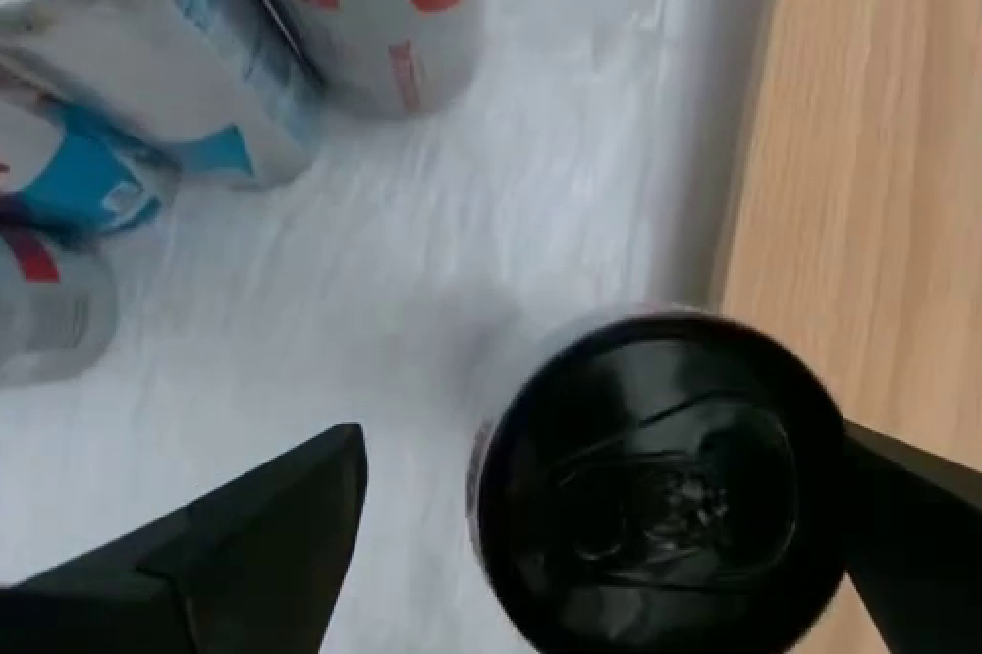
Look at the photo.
move needed by the fingertips to reach the canned beverage near 6,295, gripper frame
A) 0.151 m right, then 0.011 m up, then 0.069 m forward
B) 0.151 m left, then 0.011 m up, then 0.069 m forward
B) 0.151 m left, then 0.011 m up, then 0.069 m forward
Alignment to the can near 391,48, two components please: lateral and vertical.
A) 0.047 m left, then 0.073 m down
B) 0.047 m right, then 0.073 m up
C) 0.047 m left, then 0.073 m up
D) 0.047 m right, then 0.073 m down
C) 0.047 m left, then 0.073 m up
how far in front of the tool tip is the can near 391,48, along the approach
A) 0.093 m
B) 0.157 m
A) 0.093 m
